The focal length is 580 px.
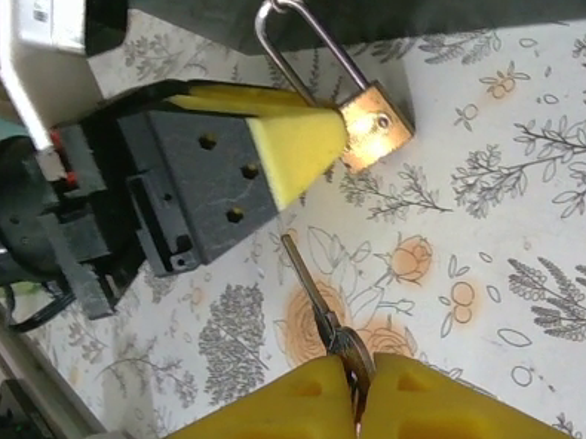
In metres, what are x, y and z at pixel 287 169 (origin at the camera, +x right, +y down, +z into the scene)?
(-0.002, -0.017, 0.201)

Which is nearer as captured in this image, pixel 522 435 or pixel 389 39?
pixel 522 435

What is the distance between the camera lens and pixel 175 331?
336 mm

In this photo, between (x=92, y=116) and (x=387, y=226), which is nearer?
(x=92, y=116)

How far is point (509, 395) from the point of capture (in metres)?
0.174

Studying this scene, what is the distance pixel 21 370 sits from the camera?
0.529m

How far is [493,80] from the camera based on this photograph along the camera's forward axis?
195 millimetres

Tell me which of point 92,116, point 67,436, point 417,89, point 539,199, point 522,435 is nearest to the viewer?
point 522,435

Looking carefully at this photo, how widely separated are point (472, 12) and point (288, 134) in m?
0.075

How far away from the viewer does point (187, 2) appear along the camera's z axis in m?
0.244

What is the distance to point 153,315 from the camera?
360 mm

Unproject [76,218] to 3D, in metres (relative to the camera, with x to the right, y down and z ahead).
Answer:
(-0.069, -0.001, 0.192)

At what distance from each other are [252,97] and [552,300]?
0.434 ft

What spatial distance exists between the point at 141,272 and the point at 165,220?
0.581ft

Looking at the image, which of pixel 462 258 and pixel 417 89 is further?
pixel 417 89

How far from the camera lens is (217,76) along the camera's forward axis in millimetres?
350

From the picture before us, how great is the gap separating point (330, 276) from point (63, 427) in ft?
0.934

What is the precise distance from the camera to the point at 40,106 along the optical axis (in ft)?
0.657

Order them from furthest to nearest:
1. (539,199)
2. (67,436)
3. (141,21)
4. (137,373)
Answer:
1. (141,21)
2. (67,436)
3. (137,373)
4. (539,199)

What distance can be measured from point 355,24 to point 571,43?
85 millimetres

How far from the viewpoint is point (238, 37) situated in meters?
0.289

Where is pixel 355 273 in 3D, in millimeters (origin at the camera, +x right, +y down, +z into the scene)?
(25, 21, 233)

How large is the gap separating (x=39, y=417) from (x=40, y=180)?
1.090 feet
